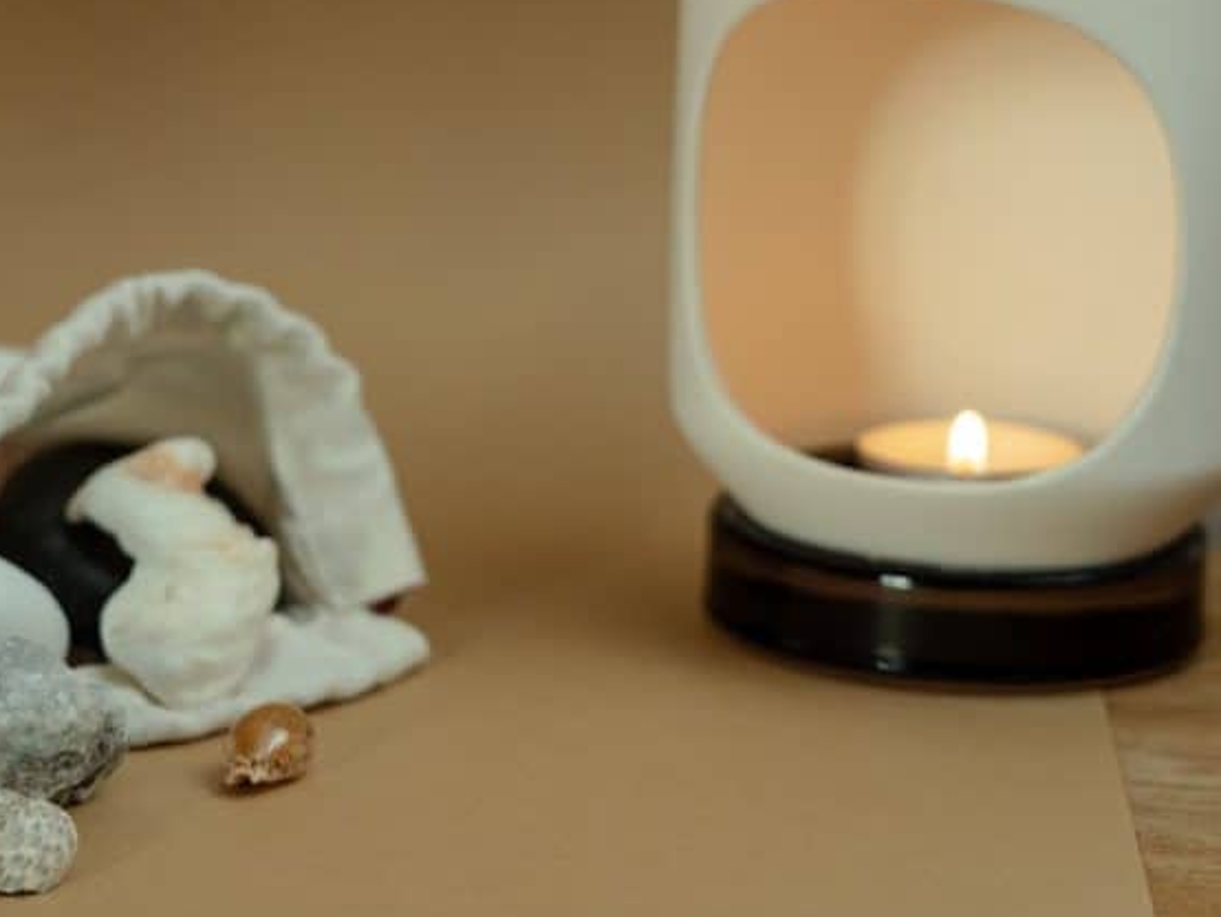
How long is the lit tea light candle in reality, in centimetres?
Around 4cm, longest side.
How far off is the grey stone located at <3, 717> from the white ceramic candle holder located at <977, 232>, in centimetres?
Around 22cm.
Tell me the distance from the viewpoint to the white ceramic candle holder. (in centimetres)
The camera is 83cm from the white ceramic candle holder.
